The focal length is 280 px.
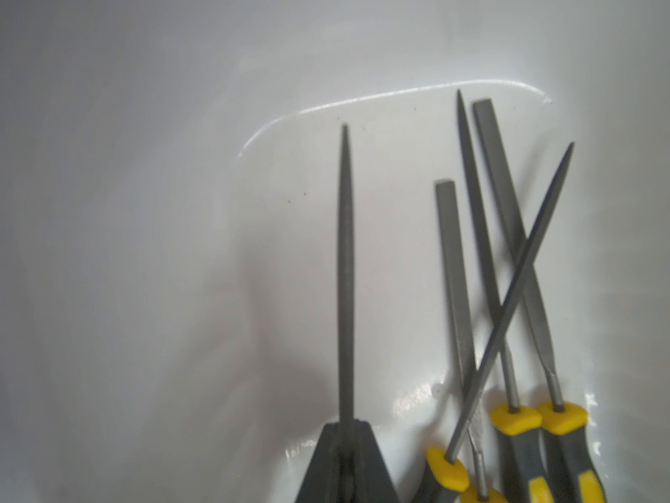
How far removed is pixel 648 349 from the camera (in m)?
0.111

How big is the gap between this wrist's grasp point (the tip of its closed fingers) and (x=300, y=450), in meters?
0.036

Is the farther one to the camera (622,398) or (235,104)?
(622,398)

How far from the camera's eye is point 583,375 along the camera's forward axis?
0.403 ft

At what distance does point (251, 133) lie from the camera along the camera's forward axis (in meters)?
0.098

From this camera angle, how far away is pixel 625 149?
0.112m

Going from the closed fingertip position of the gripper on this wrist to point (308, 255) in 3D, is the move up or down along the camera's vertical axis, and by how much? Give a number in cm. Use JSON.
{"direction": "up", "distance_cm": 5.2}

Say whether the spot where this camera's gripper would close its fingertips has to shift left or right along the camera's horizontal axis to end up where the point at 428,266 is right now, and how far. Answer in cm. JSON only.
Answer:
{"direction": "right", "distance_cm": 4.0}

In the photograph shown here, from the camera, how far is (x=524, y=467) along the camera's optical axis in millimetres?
116

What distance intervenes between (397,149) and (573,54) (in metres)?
0.074

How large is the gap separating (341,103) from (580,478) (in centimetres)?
17.2

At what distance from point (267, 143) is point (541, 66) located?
0.354 feet

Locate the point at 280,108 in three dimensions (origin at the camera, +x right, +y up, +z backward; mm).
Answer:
(-19, 46, -99)

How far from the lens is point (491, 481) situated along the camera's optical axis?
0.121 meters

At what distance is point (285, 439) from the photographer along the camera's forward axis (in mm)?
115

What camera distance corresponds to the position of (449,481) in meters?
0.113

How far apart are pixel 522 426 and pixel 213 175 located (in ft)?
0.489

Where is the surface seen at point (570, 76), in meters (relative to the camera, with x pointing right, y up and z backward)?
(0.090, 0.063, -0.114)

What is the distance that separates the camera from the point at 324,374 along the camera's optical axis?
4.42 inches

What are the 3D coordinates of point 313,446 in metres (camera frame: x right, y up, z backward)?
(-0.010, -0.078, -0.117)

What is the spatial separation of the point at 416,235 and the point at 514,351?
0.061 metres

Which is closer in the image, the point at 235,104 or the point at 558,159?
the point at 235,104

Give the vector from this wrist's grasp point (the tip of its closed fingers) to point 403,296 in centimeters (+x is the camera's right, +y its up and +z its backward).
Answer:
(3.0, 3.7, -1.9)
